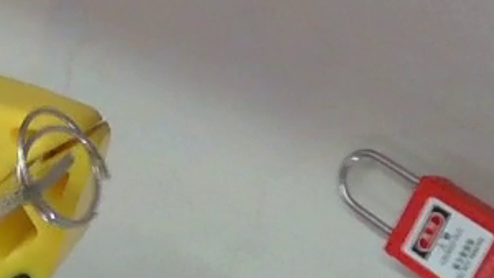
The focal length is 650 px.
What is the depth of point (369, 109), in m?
0.315
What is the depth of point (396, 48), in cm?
30.8
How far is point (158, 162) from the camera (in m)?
0.416
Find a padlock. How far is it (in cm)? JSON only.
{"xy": [452, 237], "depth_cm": 26.0}
